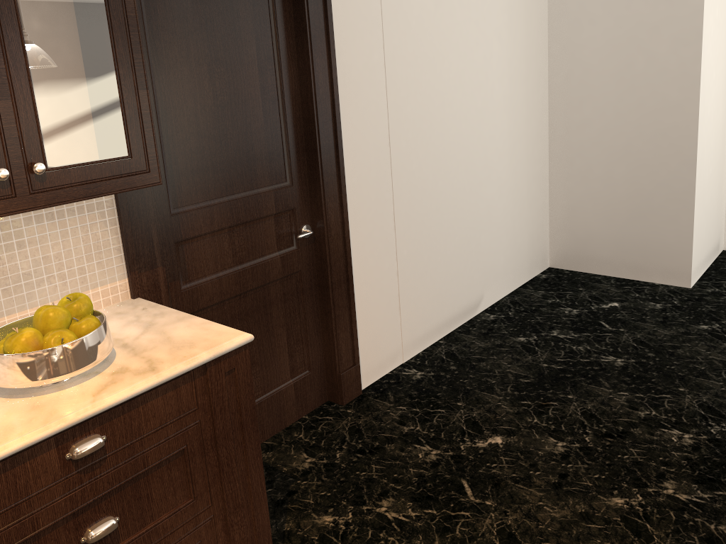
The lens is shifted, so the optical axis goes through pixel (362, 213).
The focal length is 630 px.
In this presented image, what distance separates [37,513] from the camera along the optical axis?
56.2 inches

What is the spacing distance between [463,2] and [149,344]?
278cm

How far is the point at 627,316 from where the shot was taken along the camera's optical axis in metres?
3.98

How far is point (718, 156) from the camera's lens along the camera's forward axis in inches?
184

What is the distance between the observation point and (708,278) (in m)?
4.52

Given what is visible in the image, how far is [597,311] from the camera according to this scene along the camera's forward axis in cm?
409

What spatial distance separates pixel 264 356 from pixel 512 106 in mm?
2491

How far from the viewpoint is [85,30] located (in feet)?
5.65

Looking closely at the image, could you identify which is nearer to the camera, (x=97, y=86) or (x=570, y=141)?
(x=97, y=86)

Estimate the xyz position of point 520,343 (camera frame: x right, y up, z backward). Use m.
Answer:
(0.93, -0.78, -3.70)

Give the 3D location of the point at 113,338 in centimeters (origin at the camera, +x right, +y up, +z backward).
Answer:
(-75, -38, -188)

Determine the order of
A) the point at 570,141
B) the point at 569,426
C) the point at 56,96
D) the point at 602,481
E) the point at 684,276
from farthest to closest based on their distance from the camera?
the point at 570,141
the point at 684,276
the point at 569,426
the point at 602,481
the point at 56,96

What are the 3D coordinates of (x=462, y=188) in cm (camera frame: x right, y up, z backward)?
(62, 15, -389)

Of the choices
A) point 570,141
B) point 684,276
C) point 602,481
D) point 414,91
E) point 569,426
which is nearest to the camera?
point 602,481

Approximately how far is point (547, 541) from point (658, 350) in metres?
1.71

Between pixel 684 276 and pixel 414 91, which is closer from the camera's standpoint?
pixel 414 91

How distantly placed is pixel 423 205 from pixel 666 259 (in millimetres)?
2025

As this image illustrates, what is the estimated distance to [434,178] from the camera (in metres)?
3.65

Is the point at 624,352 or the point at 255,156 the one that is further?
the point at 624,352

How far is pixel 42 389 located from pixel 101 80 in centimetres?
85

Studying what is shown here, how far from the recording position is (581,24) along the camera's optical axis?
176 inches

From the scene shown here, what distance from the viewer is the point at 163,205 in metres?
2.38

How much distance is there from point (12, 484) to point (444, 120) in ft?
9.34
